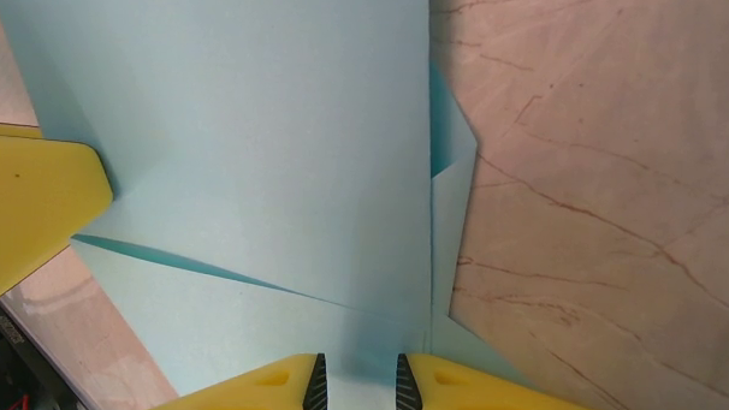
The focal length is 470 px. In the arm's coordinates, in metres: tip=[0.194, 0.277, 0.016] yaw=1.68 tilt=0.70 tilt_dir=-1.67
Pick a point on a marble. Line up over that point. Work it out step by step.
Marble: at (588, 28)
Where the gripper would land: (381, 360)
Gap right in the picture ≈ 0.031 m
Gap up in the picture ≈ 0.064 m
Picture right, in the arm's axes = (cos(yaw), sin(yaw)) = (cos(1.68), sin(1.68)) = (-0.109, 0.994)
Picture up, in the arm's axes = (-sin(yaw), cos(yaw)) = (-0.994, -0.109)
Move = gap right × picture right + gap up × picture up = 0.031 × (-0.109, 0.994) + 0.064 × (-0.994, -0.109) = (-0.067, 0.024) m
Target = tip + move = (0.194, 0.277) + (-0.067, 0.024) = (0.127, 0.301) m
Length of the move = √((-0.067)² + 0.024²) = 0.071 m
Already lined up (within 0.02 m)? 0.071 ≥ 0.02, so no
